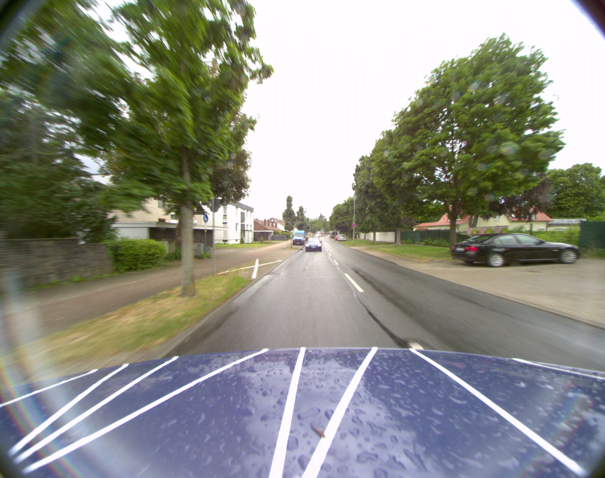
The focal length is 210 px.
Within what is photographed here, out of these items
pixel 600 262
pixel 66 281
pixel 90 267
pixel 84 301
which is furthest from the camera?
pixel 600 262

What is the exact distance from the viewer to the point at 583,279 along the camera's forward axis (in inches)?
281

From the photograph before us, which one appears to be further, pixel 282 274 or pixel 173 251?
pixel 173 251

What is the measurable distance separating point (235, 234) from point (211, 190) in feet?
73.3

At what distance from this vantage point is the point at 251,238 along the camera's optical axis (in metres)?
40.5

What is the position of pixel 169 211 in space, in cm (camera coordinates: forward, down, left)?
(532, -74, 336)

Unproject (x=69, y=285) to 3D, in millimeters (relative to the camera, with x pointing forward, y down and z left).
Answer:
(6666, 1371, 7347)

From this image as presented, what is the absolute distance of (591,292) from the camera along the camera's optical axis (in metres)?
5.66

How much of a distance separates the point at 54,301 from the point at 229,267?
663 cm

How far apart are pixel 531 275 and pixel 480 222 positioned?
134ft

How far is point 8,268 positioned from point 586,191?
7410cm

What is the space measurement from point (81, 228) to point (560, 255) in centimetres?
1822

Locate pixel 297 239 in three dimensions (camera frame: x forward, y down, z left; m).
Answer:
(36.25, -0.31, 1.02)

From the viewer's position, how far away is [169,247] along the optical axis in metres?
15.1

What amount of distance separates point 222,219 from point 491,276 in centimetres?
3252

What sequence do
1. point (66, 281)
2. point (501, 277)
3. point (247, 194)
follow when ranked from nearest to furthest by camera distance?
point (66, 281) < point (501, 277) < point (247, 194)

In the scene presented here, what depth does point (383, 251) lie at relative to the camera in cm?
2194

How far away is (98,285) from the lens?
6858 millimetres

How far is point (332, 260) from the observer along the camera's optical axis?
15833 mm

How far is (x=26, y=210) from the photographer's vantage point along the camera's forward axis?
6.28 metres

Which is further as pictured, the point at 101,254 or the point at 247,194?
the point at 247,194

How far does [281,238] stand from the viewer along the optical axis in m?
52.4

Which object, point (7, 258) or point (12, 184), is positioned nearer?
point (7, 258)
